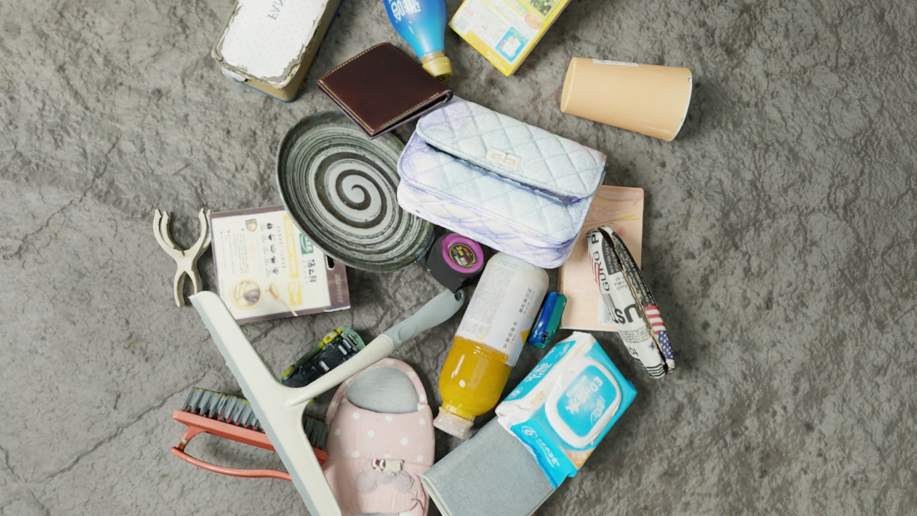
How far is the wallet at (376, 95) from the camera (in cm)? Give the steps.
Opposite edges: (317, 81), (453, 95)
Actual span: about 13.8 cm
Apparent span = sqrt((453 - 317)^2 + (95 - 81)^2) = 137 px
Focal length: about 660 px
Depth = focal length * actual span / apparent span = 660 * 13.8 / 137 = 66.5 cm
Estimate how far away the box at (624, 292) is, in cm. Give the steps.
Opposite edges: (595, 227), (661, 377)
Actual span: about 16.4 cm
Apparent span = sqrt((661 - 595)^2 + (377 - 227)^2) = 164 px
Depth = focal length * actual span / apparent span = 660 * 16.4 / 164 = 66.0 cm
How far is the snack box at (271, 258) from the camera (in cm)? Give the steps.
Opposite edges: (217, 288), (346, 269)
Actual span: about 13.1 cm
Apparent span = sqrt((346 - 217)^2 + (288 - 269)^2) = 130 px
Depth = focal length * actual span / apparent span = 660 * 13.1 / 130 = 66.5 cm
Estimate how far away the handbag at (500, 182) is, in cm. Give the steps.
Opposite edges: (407, 142), (586, 217)
Actual span: about 19.3 cm
Apparent span = sqrt((586 - 407)^2 + (217 - 142)^2) = 194 px
Depth = focal length * actual span / apparent span = 660 * 19.3 / 194 = 65.7 cm
